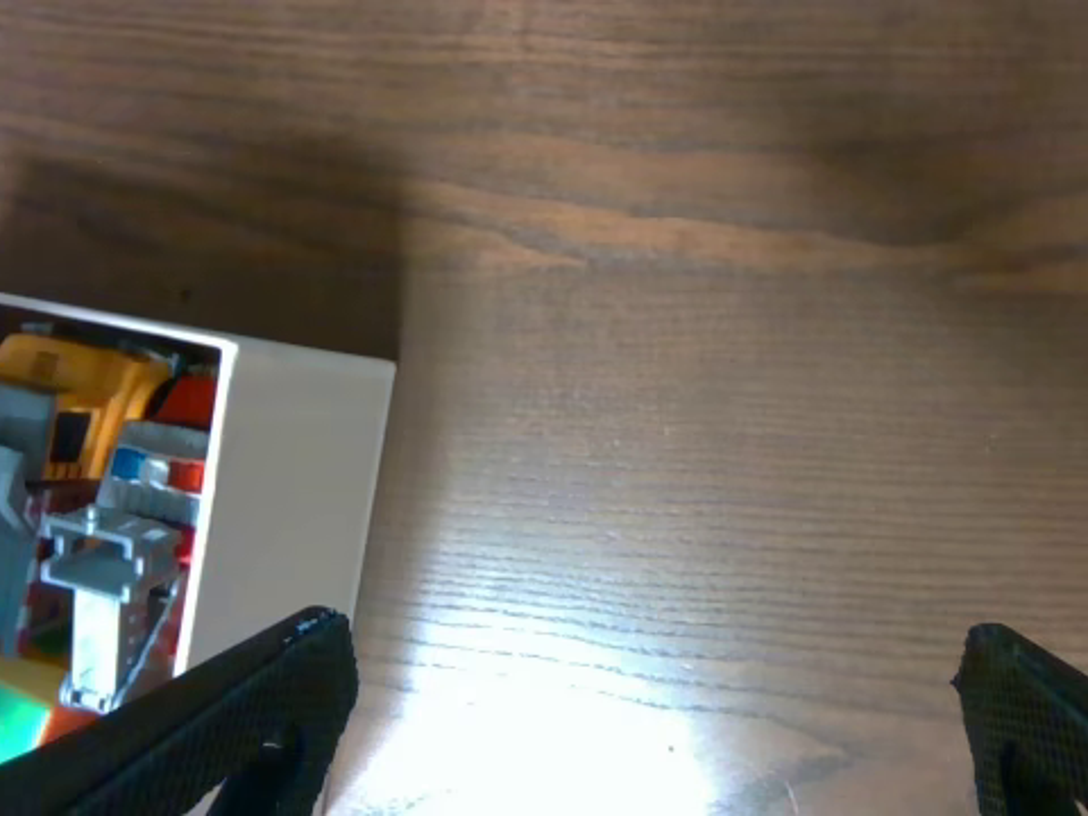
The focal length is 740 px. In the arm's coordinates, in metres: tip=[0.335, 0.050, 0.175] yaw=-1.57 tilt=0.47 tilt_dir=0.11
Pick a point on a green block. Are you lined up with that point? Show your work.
Green block: at (10, 721)
Spot straight below the gripper: (680, 516)
Gap right in the image ≈ -0.219 m
Gap up in the image ≈ -0.065 m
Image right, in the arm's axes = (cos(yaw), sin(yaw)) = (cos(-1.57), sin(-1.57)) = (0.001, -1.000)
Image up, in the arm's axes = (-sin(yaw), cos(yaw)) = (1.000, 0.001)
Move = gap right × image right + gap up × image up = -0.219 × (0.001, -1.000) + (-0.065) × (1.000, 0.001) = (-0.065, 0.219) m
New position = tip + move = (0.335, 0.050) + (-0.065, 0.219) = (0.270, 0.269) m
Distance to move = √((-0.065)² + 0.219²) = 0.228 m
Lined up (within 0.02 m)? 0.228 ≥ 0.02, so no
